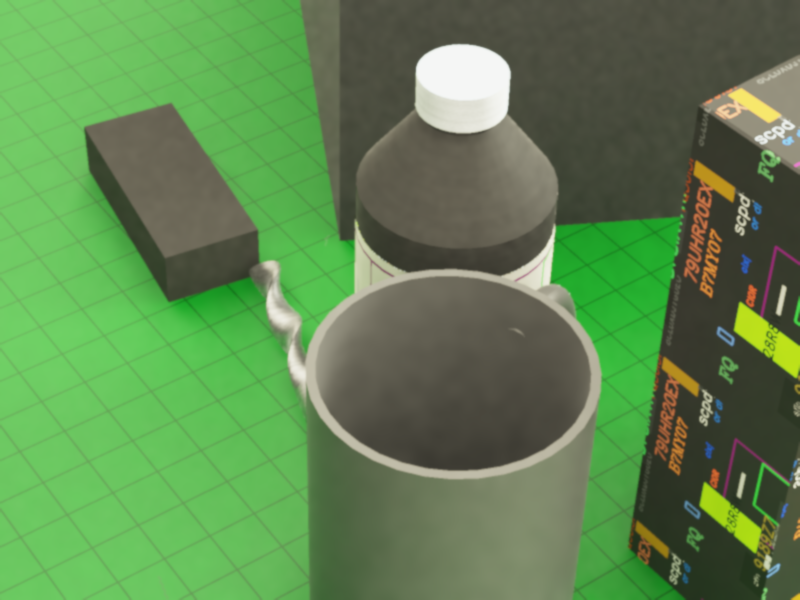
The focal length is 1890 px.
Can you tell how far the block at pixel <172, 201> is from the camera in m? Roughly is fine. Tell me briefly.
Close to 0.76 meters.
Please tell me the depth of the spot at pixel <754, 251> as seen from the camera. Report lengths in m. Roughly is fine. Tell me briefly.
Its depth is about 0.54 meters.
How far away from the viewer does the mug at pixel <449, 409> sit in m? Roughly is fine. Tell me briefly.
0.64 meters.
how much further back is the spot at pixel <143, 22> compared to the spot at pixel <321, 453>
Report lengths in m. Roughly is fine. Tell me briefly.
The gap is 0.32 meters.
Could you estimate how far the spot at pixel <283, 156> is from the camera in m? Roughly is fine. Tell me briefly.
Somewhere near 0.82 meters.
what depth is the spot at pixel <783, 264> at
Report lengths in m. Roughly is fine. Tell me briefly.
The spot at pixel <783, 264> sits about 0.53 meters away.
